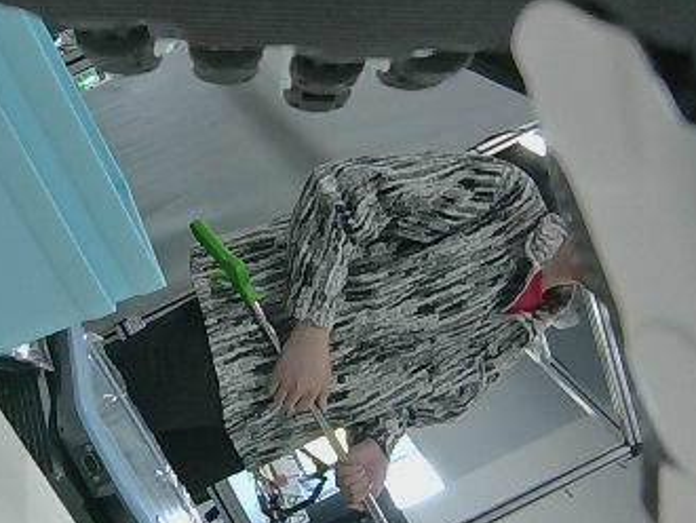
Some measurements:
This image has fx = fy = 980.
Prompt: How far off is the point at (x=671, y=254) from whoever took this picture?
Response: about 0.085 m

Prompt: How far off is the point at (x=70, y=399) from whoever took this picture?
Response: about 0.567 m

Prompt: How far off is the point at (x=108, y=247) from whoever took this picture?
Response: about 0.512 m

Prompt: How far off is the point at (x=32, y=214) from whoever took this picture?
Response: about 0.450 m

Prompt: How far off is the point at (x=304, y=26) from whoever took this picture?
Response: about 0.095 m

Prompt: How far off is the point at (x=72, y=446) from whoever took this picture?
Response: about 0.558 m

